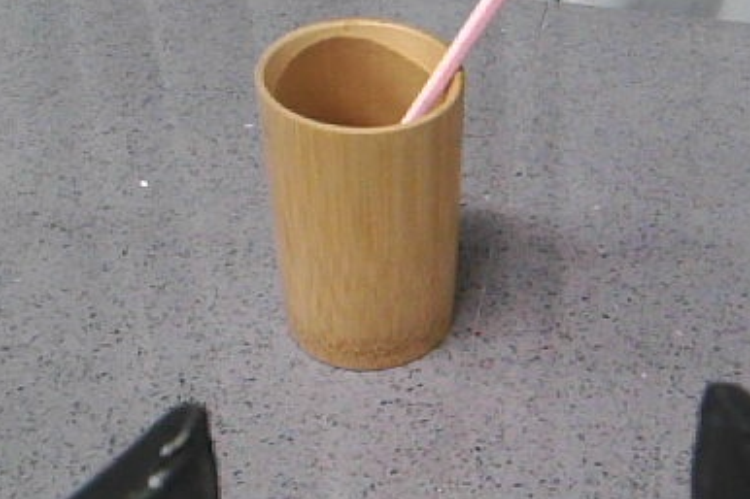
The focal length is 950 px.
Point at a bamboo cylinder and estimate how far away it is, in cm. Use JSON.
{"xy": [362, 183], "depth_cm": 34.3}
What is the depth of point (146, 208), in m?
0.50
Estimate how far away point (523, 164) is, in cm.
53.9
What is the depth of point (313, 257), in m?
0.38
